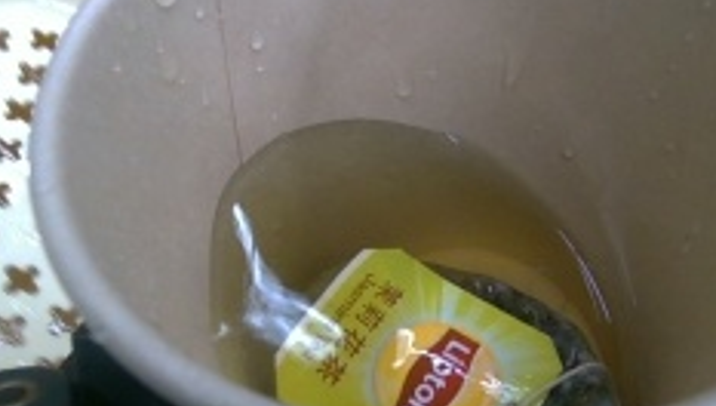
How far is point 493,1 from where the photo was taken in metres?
0.103

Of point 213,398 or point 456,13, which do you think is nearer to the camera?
point 213,398

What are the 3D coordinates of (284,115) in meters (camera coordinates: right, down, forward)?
(-0.012, -0.015, 0.113)

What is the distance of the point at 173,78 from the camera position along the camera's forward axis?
0.087 m

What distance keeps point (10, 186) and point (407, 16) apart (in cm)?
9.8

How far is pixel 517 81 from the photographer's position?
114mm

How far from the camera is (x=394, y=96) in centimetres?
12.3

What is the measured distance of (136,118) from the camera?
0.263ft

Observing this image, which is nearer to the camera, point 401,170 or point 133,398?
point 133,398

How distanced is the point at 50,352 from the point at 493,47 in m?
0.106

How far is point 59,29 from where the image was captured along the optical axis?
168 mm

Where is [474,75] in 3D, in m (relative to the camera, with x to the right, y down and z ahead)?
(0.021, -0.022, 0.117)

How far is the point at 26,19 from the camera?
0.165 metres

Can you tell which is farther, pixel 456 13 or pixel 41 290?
pixel 41 290

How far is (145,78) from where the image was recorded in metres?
0.082

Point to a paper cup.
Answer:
(496, 143)

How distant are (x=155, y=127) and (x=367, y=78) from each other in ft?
0.147

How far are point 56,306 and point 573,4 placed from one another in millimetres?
117

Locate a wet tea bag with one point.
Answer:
(425, 358)
